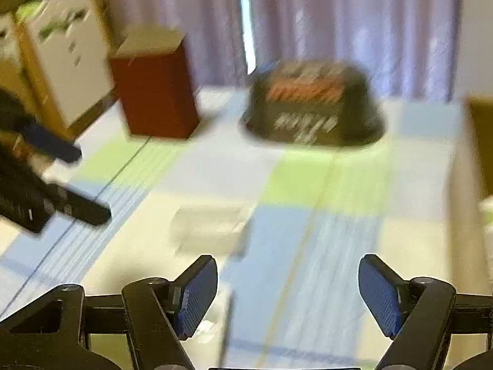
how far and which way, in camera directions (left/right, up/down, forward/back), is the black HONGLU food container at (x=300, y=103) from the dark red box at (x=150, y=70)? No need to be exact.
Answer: 20 centimeters to the right, then 5 centimeters down, then 1 centimeter forward
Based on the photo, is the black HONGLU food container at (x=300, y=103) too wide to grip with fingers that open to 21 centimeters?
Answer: Nope
